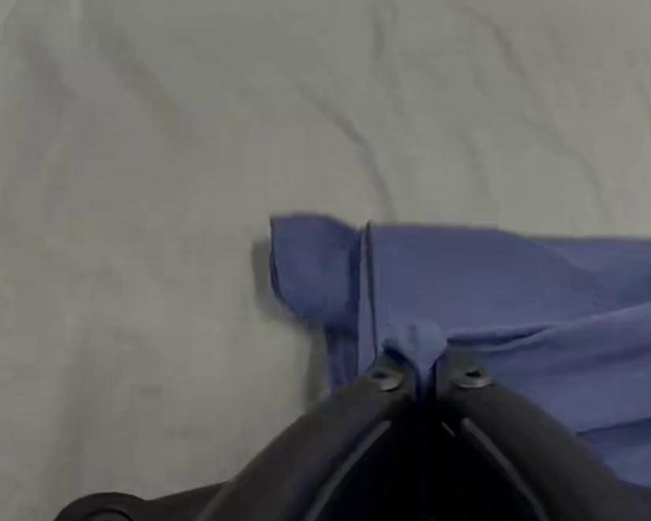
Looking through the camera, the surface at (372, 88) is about 10.0 inches away.
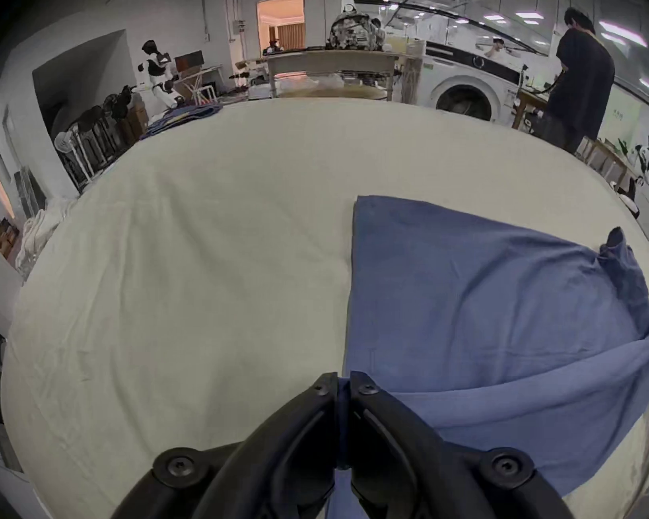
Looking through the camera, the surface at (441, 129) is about 17.4 inches away.
